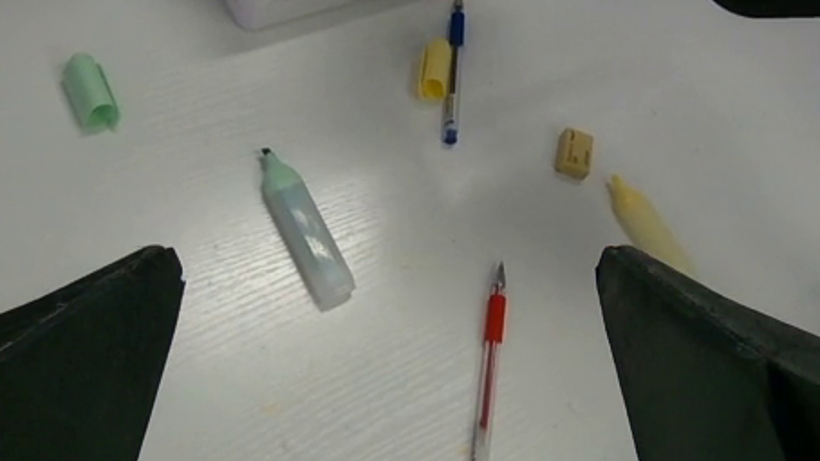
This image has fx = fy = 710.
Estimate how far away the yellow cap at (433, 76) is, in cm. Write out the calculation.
Physical size ≈ 4.4 cm
Endpoints: (431, 99), (439, 38)
Size in the image = sqrt((439 - 431)^2 + (99 - 38)^2) = 62 px
Distance from the camera = focal length * physical size / size in the image = 710 * 4.4 / 62 = 50.4 cm
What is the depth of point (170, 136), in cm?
42.7
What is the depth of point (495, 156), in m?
0.494
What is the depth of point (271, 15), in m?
0.471
